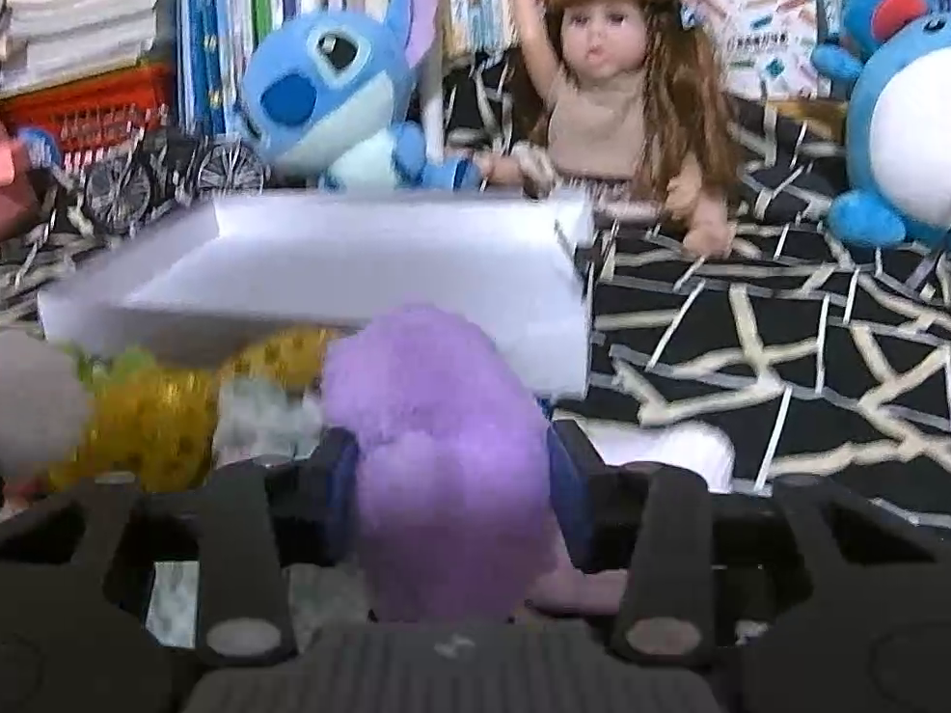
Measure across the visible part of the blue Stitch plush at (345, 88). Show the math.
Actual size ≈ 14.6 cm
Edge pixels: (327, 9), (369, 191)
Size in pixels = sqrt((369 - 327)^2 + (191 - 9)^2) = 187 px
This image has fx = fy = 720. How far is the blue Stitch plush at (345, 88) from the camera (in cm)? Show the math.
Depth = focal length * actual size / size in pixels = 720 * 14.6 / 187 = 56.2 cm
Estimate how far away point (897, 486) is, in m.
0.225
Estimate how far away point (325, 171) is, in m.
0.559
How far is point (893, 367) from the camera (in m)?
0.309
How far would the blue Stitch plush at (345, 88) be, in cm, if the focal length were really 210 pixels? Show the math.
Depth = focal length * actual size / size in pixels = 210 * 14.6 / 187 = 16.4 cm
